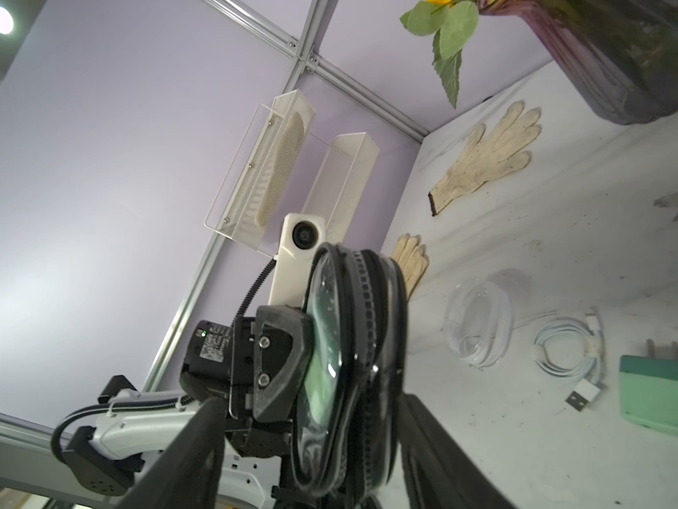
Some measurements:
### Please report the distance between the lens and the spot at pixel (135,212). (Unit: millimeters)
Close to 621mm.

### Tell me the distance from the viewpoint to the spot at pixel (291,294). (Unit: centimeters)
That's 23.2cm.

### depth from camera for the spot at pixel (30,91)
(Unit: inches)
21.6in from the camera.

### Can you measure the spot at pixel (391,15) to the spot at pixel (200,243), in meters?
About 0.616m.

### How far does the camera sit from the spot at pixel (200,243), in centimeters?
Somewhere near 66.7cm.

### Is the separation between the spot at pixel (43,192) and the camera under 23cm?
No

